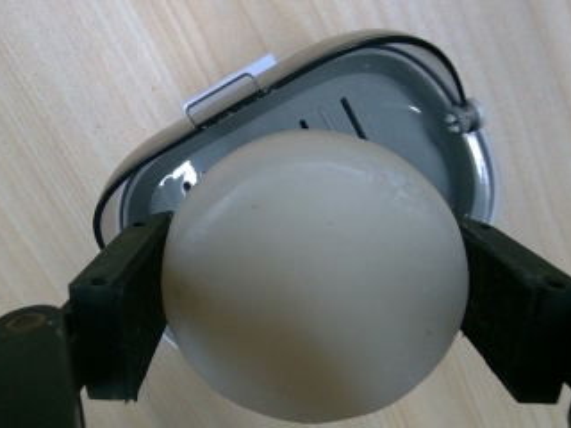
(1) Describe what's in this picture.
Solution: A gripper with black jaws holds a smooth, rounded off-white object over an open grey container with a clear lid, on a light wood-grain surface.
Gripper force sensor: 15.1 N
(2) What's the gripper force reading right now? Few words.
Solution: 15.1 N
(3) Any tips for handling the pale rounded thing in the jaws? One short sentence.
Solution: Grip it firmly but gently, since its smooth surface could slip.
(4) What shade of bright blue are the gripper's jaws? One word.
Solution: Black
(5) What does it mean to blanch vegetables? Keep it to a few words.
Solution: Boil briefly, then chill in ice water
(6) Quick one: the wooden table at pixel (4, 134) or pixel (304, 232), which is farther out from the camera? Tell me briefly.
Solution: The wooden table at pixel (4, 134) is more distant.
